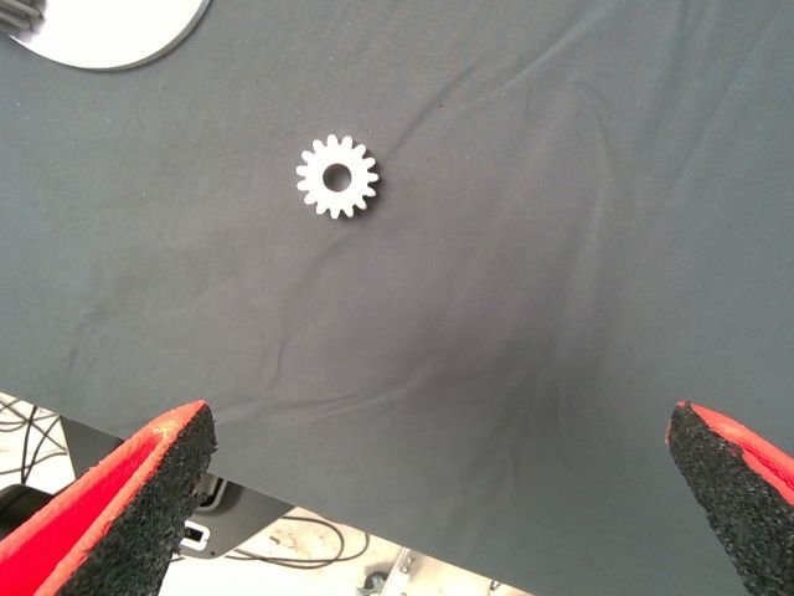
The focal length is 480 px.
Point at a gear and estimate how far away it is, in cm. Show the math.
Location: (329, 155)
Opposite edges: (337, 139), (337, 216)
Size in pixels = 216 − 139 = 77 px
Actual size ≈ 3.8 cm
Depth = focal length × actual size / size in pixels = 480 × 3.8 / 77 = 23.7 cm
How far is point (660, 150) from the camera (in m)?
0.264
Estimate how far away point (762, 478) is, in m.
0.072
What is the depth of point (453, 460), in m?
0.311
